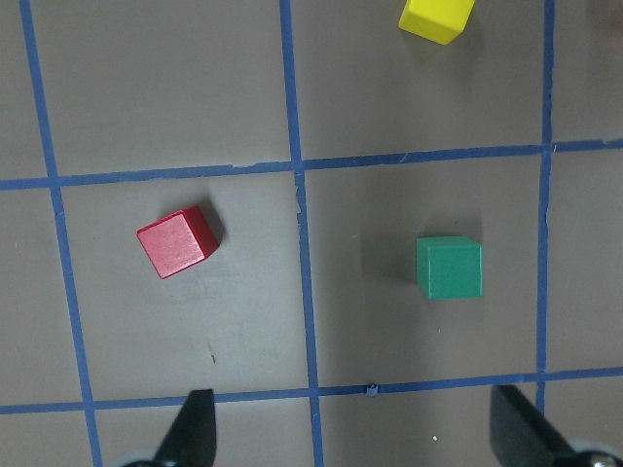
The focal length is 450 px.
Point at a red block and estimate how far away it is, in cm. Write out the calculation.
Pixel: (180, 240)
Edge pixels: (148, 256), (208, 226)
Apparent size = √((208 - 148)² + (256 - 226)²) = 67 px
Physical size ≈ 6.2 cm
Distance from the camera = focal length · physical size / apparent size = 450 · 6.2 / 67 = 41.6 cm
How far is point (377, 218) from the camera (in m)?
0.449
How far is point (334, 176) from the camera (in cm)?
44.2
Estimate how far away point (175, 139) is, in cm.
43.6
